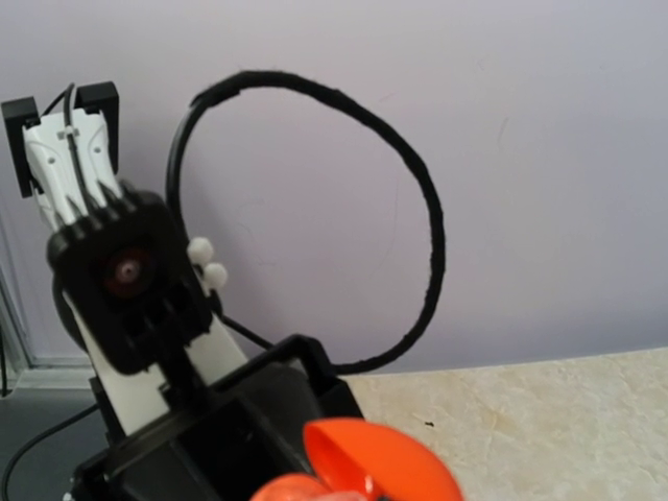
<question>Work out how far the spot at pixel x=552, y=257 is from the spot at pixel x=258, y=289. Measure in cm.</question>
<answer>37.5</answer>
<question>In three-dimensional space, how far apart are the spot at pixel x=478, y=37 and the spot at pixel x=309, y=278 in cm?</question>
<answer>33.5</answer>
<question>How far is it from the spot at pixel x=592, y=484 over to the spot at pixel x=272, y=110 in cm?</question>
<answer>51.2</answer>
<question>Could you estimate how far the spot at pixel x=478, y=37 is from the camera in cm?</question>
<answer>51.9</answer>
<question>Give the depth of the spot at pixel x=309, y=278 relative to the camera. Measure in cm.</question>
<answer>64.4</answer>
